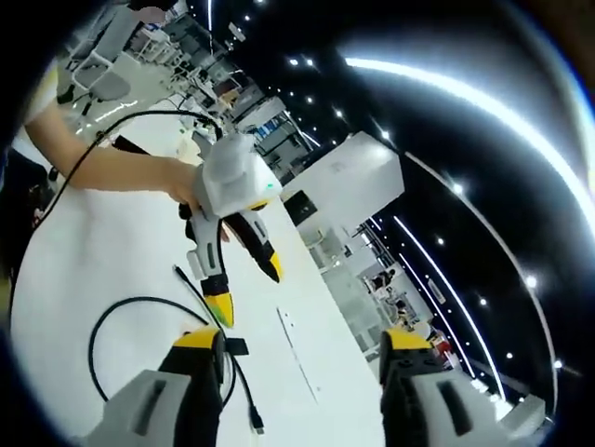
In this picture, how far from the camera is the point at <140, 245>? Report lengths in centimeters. around 25.1 centimeters
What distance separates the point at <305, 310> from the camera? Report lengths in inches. around 26.3 inches
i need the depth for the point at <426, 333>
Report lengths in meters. around 3.259 meters
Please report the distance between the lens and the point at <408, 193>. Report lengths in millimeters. around 3853 millimeters
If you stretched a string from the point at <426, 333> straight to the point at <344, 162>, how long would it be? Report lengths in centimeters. around 399.3 centimeters
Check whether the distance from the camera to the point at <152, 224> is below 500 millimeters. yes
